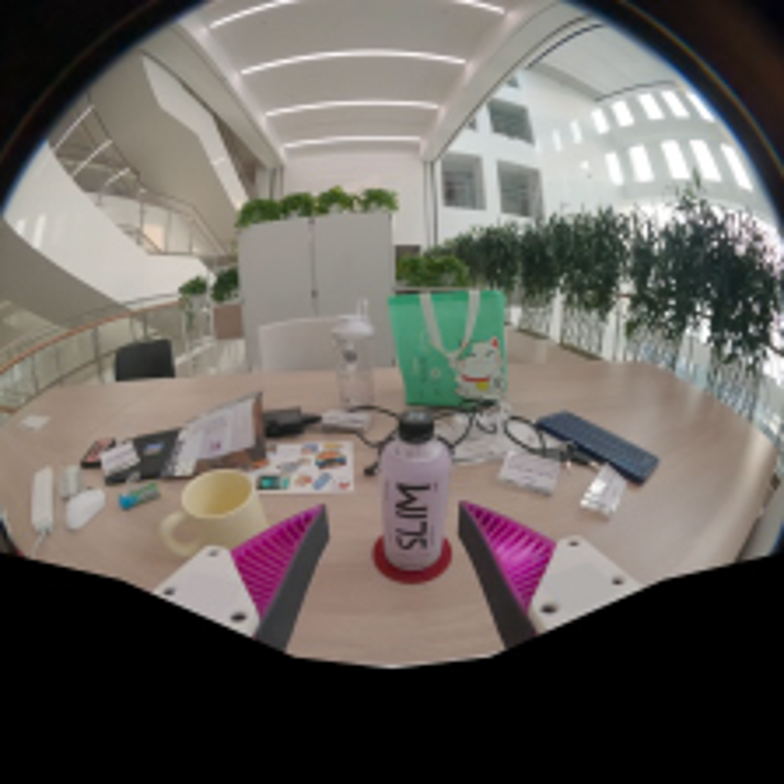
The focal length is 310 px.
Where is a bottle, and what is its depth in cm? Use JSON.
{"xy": [414, 470], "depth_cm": 25.0}
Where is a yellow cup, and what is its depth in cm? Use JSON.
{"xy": [225, 516], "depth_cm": 25.2}
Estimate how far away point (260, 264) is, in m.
2.582
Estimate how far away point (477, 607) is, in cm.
23.2
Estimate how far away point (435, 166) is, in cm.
544.5
